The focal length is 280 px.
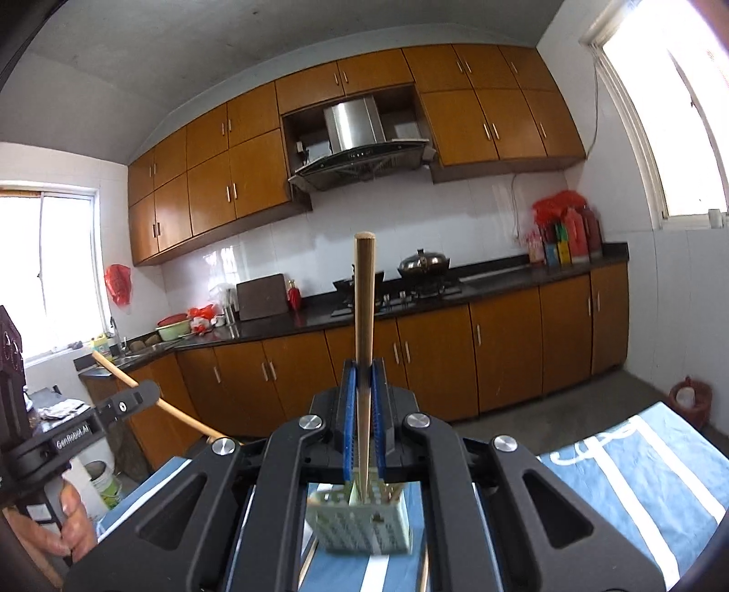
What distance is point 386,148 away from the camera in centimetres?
142.5

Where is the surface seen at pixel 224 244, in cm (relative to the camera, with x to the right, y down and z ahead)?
(-115.9, -42.9, 210.4)

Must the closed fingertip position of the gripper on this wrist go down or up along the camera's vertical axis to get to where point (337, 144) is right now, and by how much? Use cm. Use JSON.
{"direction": "up", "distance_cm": 99.1}

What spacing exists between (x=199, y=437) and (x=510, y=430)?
2.078 metres

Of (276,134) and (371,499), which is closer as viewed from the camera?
(371,499)

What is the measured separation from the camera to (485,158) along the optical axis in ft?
4.686

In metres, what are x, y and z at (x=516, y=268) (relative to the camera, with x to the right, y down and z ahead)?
(1.069, -0.190, 1.767)

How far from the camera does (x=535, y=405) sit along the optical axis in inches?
54.61

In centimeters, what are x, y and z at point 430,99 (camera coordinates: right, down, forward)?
(41.4, -122.8, 141.2)

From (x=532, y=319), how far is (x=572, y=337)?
0.316 m

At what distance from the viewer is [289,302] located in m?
2.025

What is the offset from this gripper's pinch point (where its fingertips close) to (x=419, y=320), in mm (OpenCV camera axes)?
(278, 86, 1272)

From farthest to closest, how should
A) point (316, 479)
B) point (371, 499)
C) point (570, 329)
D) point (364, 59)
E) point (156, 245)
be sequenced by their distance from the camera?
point (156, 245) > point (364, 59) > point (570, 329) > point (371, 499) > point (316, 479)

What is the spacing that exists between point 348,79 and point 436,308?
155.8cm

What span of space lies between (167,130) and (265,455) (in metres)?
2.921

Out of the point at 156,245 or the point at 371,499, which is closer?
the point at 371,499

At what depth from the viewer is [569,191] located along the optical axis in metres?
1.563

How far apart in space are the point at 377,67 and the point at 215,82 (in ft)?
4.698

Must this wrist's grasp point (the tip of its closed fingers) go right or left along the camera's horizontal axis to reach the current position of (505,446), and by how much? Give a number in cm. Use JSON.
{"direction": "right", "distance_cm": 3.8}

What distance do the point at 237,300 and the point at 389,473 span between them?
226.7 cm

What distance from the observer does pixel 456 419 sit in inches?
57.35

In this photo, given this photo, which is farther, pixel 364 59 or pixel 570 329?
pixel 364 59

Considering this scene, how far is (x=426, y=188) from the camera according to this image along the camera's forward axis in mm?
1856

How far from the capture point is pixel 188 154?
5.388 feet

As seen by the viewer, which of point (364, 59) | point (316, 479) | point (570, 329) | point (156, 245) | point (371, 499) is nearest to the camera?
point (316, 479)

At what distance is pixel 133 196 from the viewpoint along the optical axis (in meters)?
1.756

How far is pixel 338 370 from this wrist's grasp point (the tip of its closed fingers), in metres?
1.412
